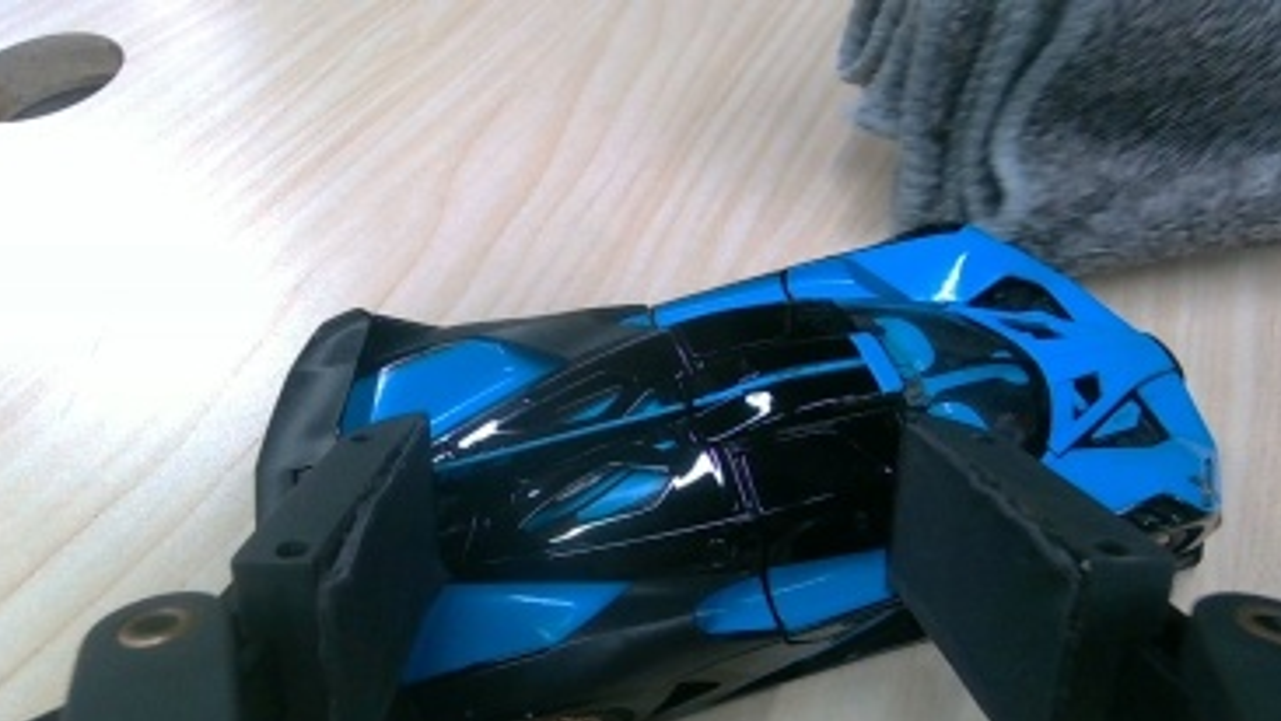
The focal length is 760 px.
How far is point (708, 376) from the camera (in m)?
0.11
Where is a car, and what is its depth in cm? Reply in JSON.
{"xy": [666, 435], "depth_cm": 9.6}
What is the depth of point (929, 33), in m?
0.15
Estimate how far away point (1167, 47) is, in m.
0.14
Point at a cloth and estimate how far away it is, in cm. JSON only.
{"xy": [1107, 127], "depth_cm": 15.2}
